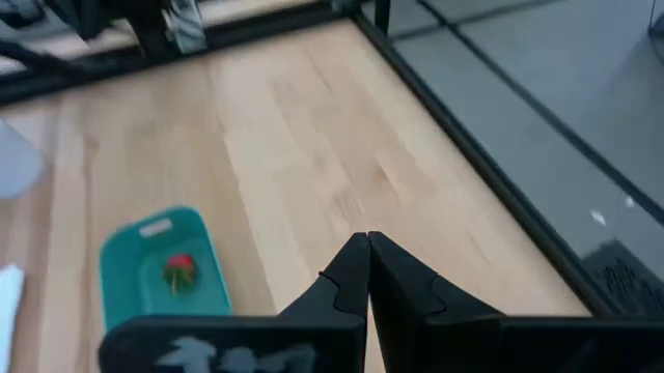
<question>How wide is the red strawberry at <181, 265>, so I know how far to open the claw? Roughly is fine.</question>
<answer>0.03 metres</answer>
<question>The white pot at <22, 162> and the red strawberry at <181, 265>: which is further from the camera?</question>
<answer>the white pot</answer>
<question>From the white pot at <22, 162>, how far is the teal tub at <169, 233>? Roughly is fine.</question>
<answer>0.26 metres</answer>
